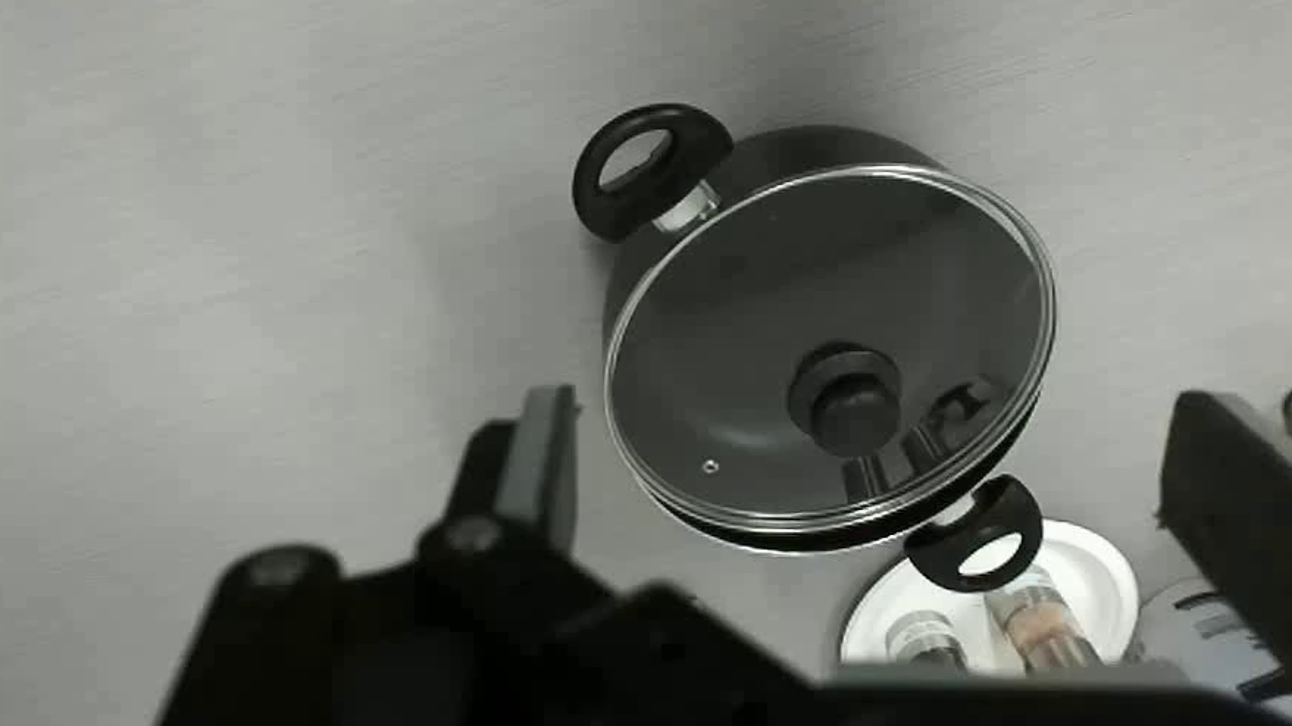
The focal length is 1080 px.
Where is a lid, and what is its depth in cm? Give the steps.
Pixel: (737, 341)
Opposite edges: (606, 358), (1048, 358)
Size in pixels = 1048 - 606 = 442 px
Physical size ≈ 23.5 cm
Distance from the camera = focal length · physical size / size in pixels = 1080 · 23.5 / 442 = 57.4 cm
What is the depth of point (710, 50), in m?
0.60
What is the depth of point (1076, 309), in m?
0.70
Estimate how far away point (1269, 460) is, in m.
0.14
